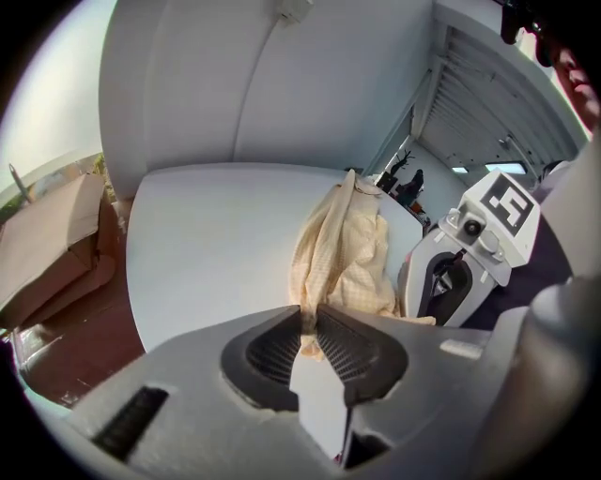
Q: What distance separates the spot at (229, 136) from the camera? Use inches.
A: 13.4
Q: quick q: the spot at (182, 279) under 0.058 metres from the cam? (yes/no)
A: no
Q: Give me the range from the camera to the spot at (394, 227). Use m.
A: 0.514
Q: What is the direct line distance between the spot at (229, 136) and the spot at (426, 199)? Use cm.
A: 586.3
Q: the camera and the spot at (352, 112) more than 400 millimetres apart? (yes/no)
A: yes
